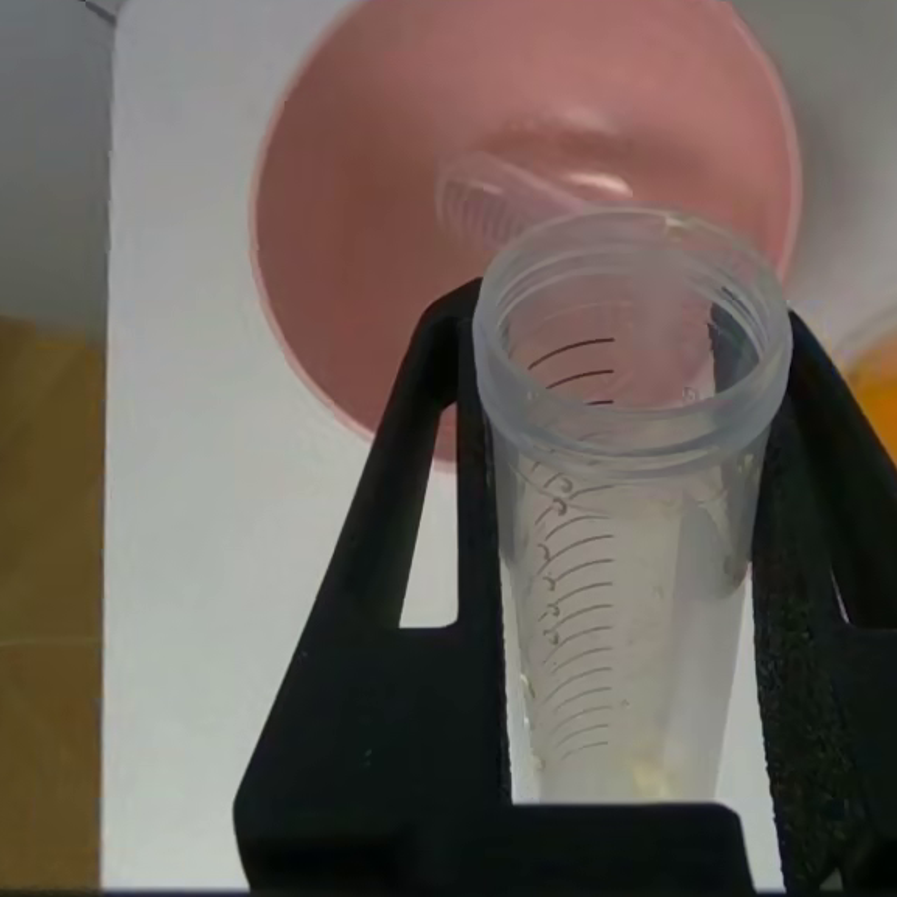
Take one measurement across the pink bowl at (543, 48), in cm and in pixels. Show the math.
Actual size ≈ 14.9 cm
Opposite edges: (254, 250), (762, 51)
Apparent size = √((762 - 254)² + (250 - 51)²) = 546 px
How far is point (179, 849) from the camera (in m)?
0.346
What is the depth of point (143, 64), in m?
0.404
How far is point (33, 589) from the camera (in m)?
1.234
